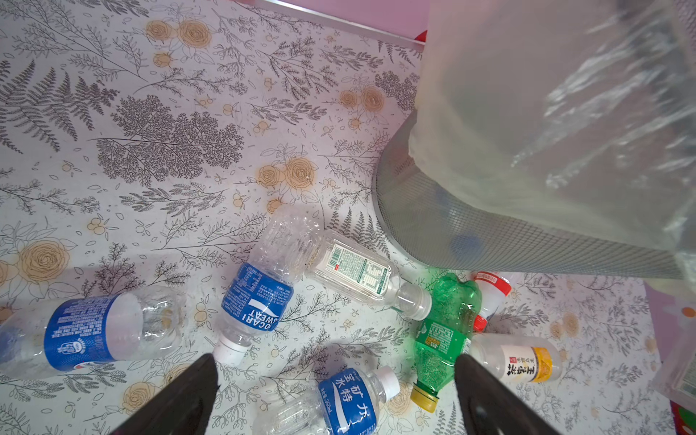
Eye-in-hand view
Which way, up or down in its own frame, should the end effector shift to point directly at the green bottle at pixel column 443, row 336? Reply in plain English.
In the gripper's frame, pointing straight at the green bottle at pixel column 443, row 336 requires the gripper to move down.
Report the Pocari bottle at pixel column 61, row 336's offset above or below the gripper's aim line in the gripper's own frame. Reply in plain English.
The gripper's vertical error to the Pocari bottle at pixel column 61, row 336, expressed in its own frame, is 0.074 meters down.
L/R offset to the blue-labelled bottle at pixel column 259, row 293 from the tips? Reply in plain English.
The horizontal offset in the image from the tool tip to the blue-labelled bottle at pixel column 259, row 293 is 0.075 meters left.
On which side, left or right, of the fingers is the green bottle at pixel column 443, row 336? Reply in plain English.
To line up with the green bottle at pixel column 443, row 336, the gripper must shift right.
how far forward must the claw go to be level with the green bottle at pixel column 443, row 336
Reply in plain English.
The approach depth from the fingertips to the green bottle at pixel column 443, row 336 is about 0.151 meters.
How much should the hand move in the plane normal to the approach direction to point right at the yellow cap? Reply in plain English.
Along its own axes, the gripper should go toward the yellow cap by 0.107 meters right and 0.218 meters down.
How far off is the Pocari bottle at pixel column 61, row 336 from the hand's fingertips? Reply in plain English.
The Euclidean distance from the gripper fingertips to the Pocari bottle at pixel column 61, row 336 is 0.250 meters.
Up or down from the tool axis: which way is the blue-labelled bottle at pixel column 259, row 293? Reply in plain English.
For pointing at the blue-labelled bottle at pixel column 259, row 293, the required vertical shift in the gripper frame is down.
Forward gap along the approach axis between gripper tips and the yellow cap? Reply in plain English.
The yellow cap lies ahead of the gripper tips, along the gripper axis, by 0.115 meters.
